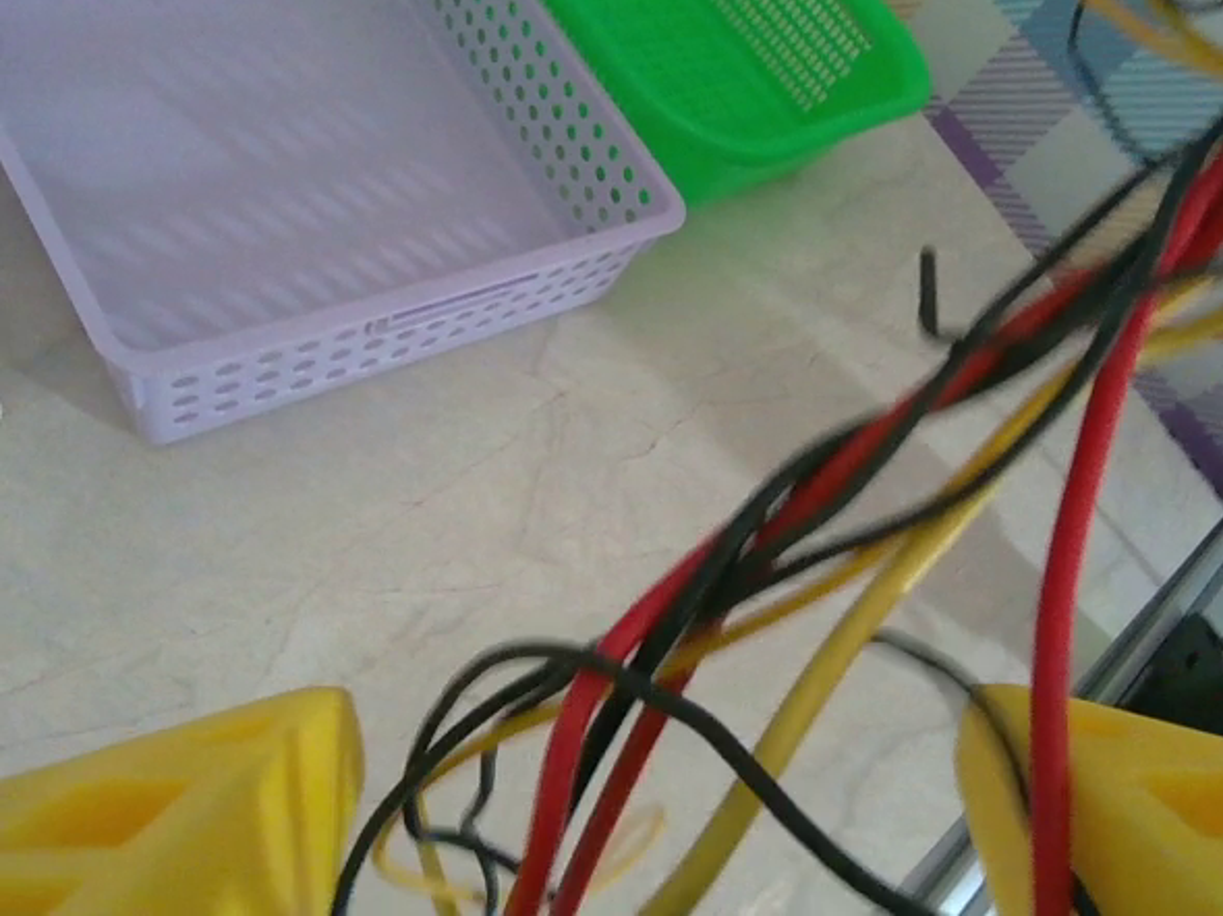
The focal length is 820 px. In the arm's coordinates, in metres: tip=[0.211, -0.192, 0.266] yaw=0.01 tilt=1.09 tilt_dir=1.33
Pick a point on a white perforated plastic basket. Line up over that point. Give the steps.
White perforated plastic basket: at (311, 154)
Where the gripper would land: (381, 861)
Offset right in the image ≈ -0.083 m
Offset up in the image ≈ 0.321 m
Image right, in the arm's axes = (cos(yaw), sin(yaw)) = (cos(0.01), sin(0.01)) = (1.000, 0.010)
Image up, in the arm's axes = (-sin(yaw), cos(yaw)) = (-0.010, 1.000)
Move = offset right × image right + offset up × image up = -0.083 × (1.000, 0.010) + 0.321 × (-0.010, 1.000) = (-0.086, 0.320) m
Goal = tip + move = (0.211, -0.192) + (-0.086, 0.320) = (0.125, 0.128) m
Length of the move = √((-0.086)² + 0.320²) = 0.331 m
Lined up before moving (within 0.02 m)? 0.331 ≥ 0.02, so no
